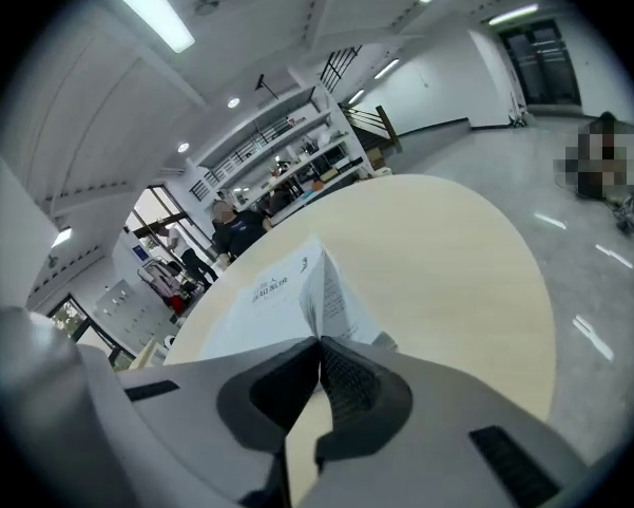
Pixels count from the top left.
Operator: what is distance of the spot at pixel <215, 152> to the camera
In m, please. Round it.
Robot: 1.7
Operator: Which has the larger depth value, the spot at pixel <258, 151> or the spot at pixel <440, 139>?
Robot: spot at pixel <440, 139>
Operator: Depth to the spot at pixel <257, 125>, please. In m, please. Round it.
Robot: 1.8
